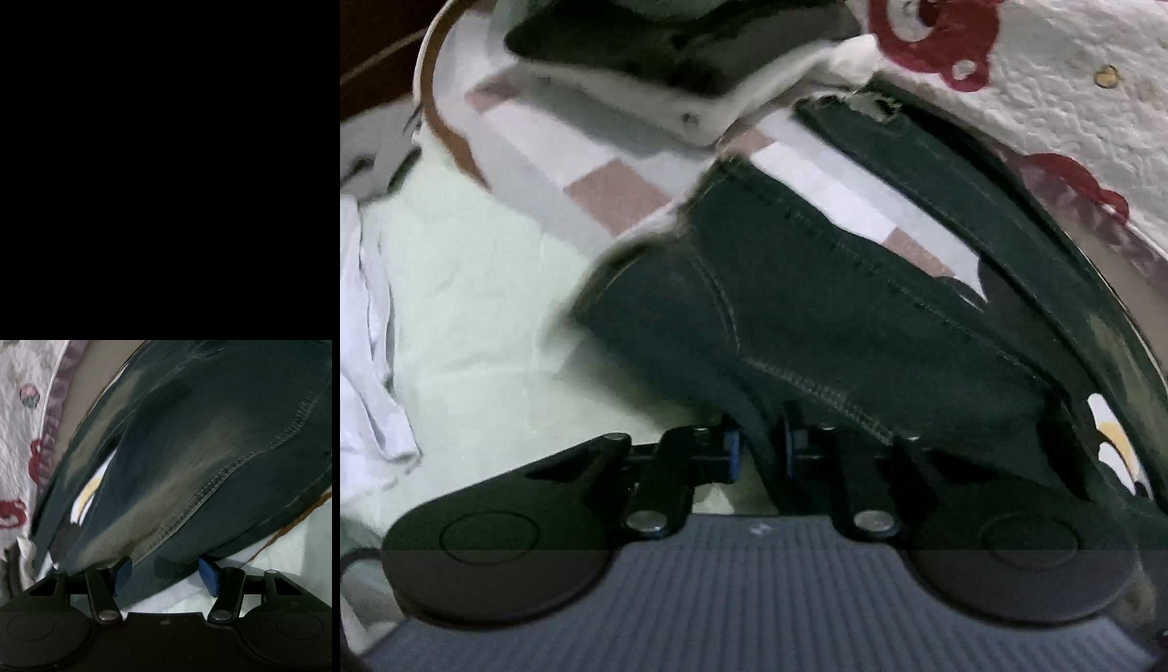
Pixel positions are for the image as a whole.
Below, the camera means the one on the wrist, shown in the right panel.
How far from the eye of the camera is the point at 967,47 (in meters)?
0.387

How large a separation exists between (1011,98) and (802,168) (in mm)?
382

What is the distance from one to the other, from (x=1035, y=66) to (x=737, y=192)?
0.484 meters

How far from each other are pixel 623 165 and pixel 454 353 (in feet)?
0.585

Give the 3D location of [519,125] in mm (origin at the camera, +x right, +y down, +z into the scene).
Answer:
(-206, -170, 254)

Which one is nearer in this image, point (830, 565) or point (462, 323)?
point (830, 565)

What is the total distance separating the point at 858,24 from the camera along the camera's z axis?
357 millimetres

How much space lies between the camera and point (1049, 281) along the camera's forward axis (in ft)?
1.070

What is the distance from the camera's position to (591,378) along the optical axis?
169 millimetres

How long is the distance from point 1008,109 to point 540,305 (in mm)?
601

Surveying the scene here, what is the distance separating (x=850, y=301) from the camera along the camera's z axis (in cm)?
21.7

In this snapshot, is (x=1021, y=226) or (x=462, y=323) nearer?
(x=462, y=323)

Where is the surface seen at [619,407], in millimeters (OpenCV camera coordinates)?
(-63, 38, 166)

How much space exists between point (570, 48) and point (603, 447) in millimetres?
318

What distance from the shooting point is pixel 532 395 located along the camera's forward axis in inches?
6.15

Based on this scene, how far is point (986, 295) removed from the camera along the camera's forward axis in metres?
0.295

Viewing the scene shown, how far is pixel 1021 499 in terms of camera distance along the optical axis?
0.056 meters

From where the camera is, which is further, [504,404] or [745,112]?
[745,112]

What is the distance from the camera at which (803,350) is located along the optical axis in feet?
0.652

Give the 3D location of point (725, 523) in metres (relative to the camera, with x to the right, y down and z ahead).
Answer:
(-0.006, 0.035, 0.060)

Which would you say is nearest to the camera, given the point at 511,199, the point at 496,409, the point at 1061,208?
the point at 496,409

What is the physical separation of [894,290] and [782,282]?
2.78 inches

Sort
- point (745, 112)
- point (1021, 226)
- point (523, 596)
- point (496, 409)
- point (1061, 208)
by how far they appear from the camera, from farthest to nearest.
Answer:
point (1061, 208), point (1021, 226), point (745, 112), point (496, 409), point (523, 596)
